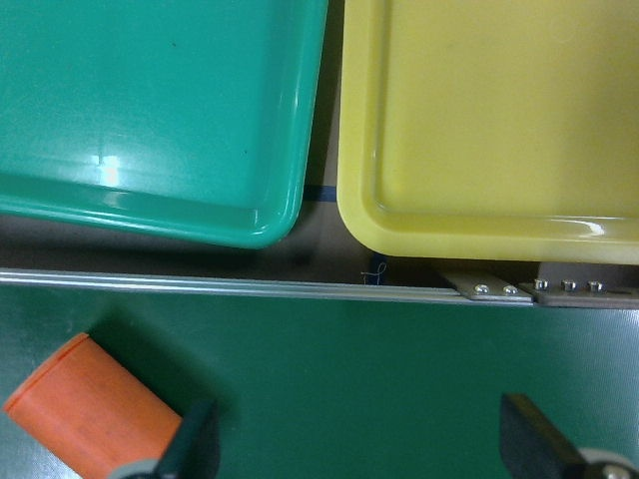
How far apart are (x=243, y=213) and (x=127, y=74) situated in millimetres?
107

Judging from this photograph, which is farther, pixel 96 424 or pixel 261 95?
pixel 261 95

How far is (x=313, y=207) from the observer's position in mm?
291

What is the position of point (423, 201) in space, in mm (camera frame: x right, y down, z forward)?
(64, -24, 289)

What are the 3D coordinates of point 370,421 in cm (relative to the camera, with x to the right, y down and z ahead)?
(2.5, 9.4, 23.8)

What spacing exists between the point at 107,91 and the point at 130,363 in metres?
0.160

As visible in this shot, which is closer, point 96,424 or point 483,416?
point 96,424

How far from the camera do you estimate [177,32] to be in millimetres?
272

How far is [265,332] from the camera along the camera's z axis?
0.755ft

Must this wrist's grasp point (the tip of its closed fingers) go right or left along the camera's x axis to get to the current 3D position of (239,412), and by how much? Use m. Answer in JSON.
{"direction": "left", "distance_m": 0.054}

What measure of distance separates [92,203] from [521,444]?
249 mm

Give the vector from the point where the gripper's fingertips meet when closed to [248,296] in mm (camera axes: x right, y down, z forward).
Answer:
(-48, -30, 67)

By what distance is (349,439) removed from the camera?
0.787ft

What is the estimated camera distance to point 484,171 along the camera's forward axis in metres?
0.287

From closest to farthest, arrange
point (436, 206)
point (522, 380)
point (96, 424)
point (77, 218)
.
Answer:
point (96, 424) → point (522, 380) → point (77, 218) → point (436, 206)

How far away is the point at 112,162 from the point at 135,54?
65mm

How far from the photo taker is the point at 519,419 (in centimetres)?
12.9

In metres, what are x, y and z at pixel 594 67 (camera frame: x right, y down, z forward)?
(0.165, -0.104, 0.279)

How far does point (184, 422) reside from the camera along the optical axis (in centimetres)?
12.9

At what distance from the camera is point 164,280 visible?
236mm

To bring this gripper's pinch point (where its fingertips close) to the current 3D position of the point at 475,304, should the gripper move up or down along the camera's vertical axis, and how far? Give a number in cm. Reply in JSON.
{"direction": "up", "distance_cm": 2.5}

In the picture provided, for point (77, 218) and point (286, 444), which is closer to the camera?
point (286, 444)

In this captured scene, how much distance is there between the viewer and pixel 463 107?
0.281 m

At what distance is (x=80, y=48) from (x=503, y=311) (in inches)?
11.00

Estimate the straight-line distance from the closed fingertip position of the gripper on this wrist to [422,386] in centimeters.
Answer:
8.7

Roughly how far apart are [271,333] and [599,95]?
0.793ft

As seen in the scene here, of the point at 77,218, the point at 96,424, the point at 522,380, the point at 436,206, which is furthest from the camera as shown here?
the point at 436,206
